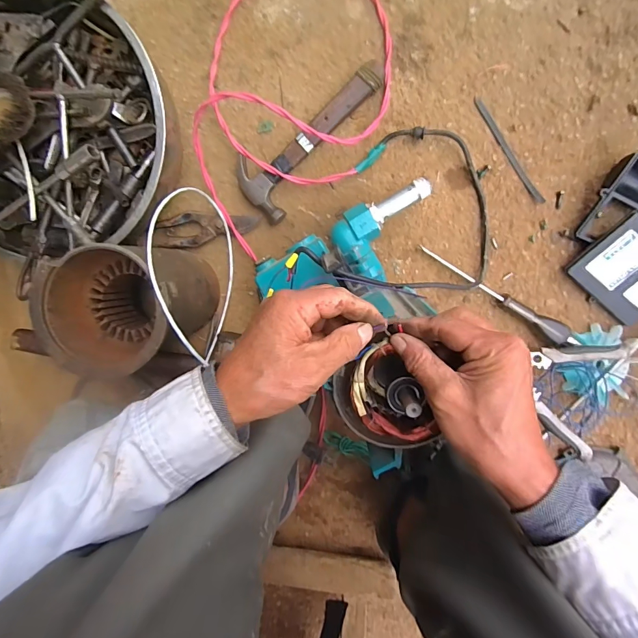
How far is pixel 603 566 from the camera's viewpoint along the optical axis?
0.229 m

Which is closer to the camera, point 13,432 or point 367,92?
point 367,92

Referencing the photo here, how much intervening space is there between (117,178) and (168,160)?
0.089 meters

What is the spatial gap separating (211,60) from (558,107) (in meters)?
0.475

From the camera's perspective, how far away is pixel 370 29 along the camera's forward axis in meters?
0.489

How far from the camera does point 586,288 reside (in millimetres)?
518

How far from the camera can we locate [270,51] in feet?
1.653

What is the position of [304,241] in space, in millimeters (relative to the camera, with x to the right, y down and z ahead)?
(-19, -101, 479)

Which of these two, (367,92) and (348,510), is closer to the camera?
(367,92)

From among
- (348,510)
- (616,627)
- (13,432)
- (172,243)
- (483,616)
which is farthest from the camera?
(13,432)

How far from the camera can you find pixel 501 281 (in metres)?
0.534

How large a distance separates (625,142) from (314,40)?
43.5cm

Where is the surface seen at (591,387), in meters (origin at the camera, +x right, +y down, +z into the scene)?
(0.361, 0.086, 0.525)

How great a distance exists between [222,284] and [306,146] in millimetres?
232

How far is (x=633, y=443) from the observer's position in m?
0.560

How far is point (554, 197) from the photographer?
0.512 metres

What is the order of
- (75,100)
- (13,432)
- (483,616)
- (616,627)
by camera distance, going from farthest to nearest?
(13,432), (75,100), (483,616), (616,627)

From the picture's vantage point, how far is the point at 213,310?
560 millimetres

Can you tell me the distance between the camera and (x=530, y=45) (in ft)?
1.590

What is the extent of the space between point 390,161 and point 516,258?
219mm

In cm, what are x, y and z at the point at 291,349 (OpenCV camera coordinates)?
(-1.9, 1.9, 26.3)

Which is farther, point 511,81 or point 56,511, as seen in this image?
point 511,81

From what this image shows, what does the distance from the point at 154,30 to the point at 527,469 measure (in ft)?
2.221
